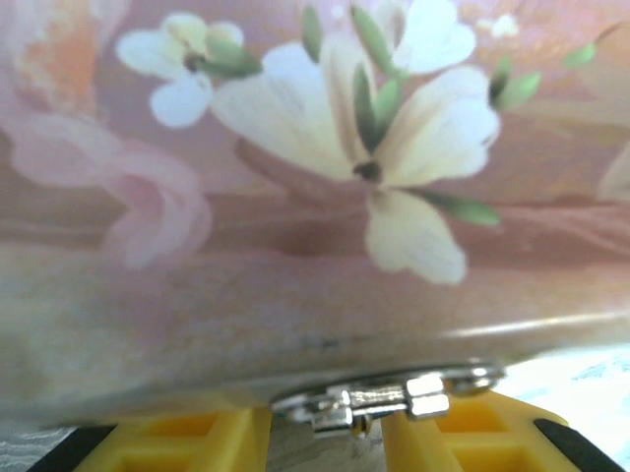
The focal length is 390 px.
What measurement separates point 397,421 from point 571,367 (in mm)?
76

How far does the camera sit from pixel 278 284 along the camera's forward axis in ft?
0.113

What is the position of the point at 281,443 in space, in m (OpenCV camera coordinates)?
(-0.010, 0.055, 0.102)

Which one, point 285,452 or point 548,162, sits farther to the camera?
point 285,452

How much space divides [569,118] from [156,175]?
42 millimetres

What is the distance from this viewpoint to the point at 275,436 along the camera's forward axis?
0.102m

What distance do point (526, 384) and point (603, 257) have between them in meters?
0.095

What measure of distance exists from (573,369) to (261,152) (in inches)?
4.86

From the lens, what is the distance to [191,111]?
0.038 m

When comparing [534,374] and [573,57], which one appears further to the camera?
[534,374]

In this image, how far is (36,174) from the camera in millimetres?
34

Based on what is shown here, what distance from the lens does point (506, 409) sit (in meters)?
0.066

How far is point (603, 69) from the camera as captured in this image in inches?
1.67

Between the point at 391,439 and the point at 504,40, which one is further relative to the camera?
the point at 391,439

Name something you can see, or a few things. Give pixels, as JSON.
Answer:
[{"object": "padlock", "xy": [385, 401]}]

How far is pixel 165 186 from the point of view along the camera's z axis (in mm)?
36

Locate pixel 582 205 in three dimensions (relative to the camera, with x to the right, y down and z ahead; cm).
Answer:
(2.5, -0.3, 3.7)

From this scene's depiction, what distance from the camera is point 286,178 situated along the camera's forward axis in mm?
37
